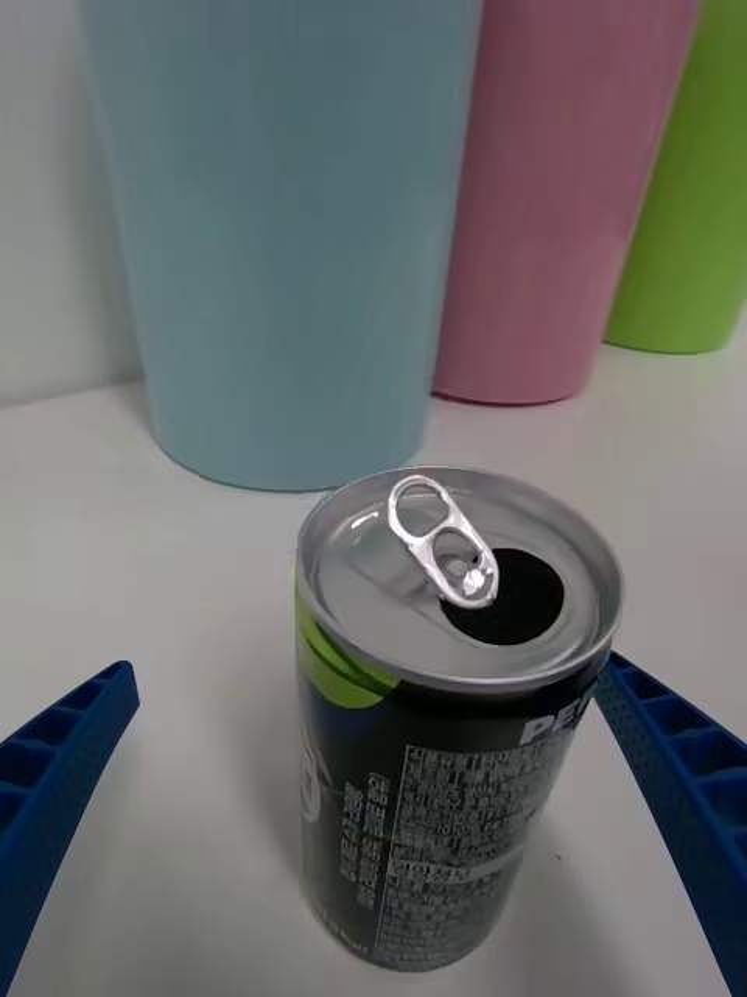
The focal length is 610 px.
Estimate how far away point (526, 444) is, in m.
0.344
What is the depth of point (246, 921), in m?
0.144
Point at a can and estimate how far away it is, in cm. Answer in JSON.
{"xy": [450, 717], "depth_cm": 8.3}
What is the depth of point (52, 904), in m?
0.146
